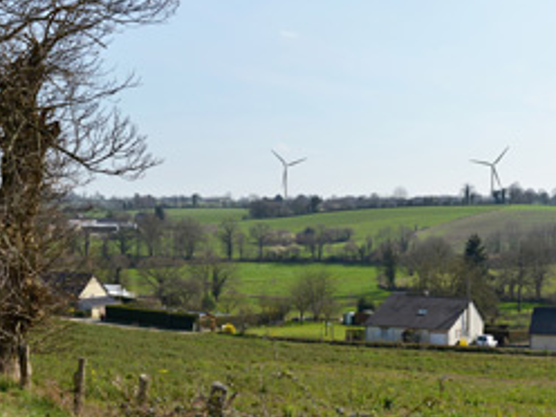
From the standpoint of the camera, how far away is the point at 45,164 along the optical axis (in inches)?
725

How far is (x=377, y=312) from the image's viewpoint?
75866 millimetres

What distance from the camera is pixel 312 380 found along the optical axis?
105 feet

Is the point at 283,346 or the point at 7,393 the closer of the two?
the point at 7,393

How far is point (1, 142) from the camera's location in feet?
59.8

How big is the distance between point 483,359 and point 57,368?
3191 centimetres

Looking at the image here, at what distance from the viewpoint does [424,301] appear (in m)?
75.3

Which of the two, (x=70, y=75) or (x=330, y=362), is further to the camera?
(x=330, y=362)

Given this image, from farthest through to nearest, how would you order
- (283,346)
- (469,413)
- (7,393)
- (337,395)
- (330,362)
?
(283,346)
(330,362)
(337,395)
(469,413)
(7,393)

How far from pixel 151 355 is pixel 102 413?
26.9 meters

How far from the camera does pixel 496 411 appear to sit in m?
22.9

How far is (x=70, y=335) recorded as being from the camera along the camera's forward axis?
20.7 m

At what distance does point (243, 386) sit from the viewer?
26.9 meters

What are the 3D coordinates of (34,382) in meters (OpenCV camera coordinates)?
(-5.12, 3.71, 19.94)

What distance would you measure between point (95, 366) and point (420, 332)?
44.7 metres

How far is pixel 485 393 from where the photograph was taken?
100 ft

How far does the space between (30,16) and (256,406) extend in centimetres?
970

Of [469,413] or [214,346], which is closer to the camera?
[469,413]

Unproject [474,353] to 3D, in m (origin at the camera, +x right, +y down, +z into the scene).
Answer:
(12.95, 9.55, 58.38)

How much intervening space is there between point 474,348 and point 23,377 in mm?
48817

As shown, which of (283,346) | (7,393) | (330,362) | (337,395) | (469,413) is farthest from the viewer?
(283,346)

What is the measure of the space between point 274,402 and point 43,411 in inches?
282

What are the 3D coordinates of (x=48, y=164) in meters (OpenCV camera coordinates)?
(-4.48, -0.86, 18.46)
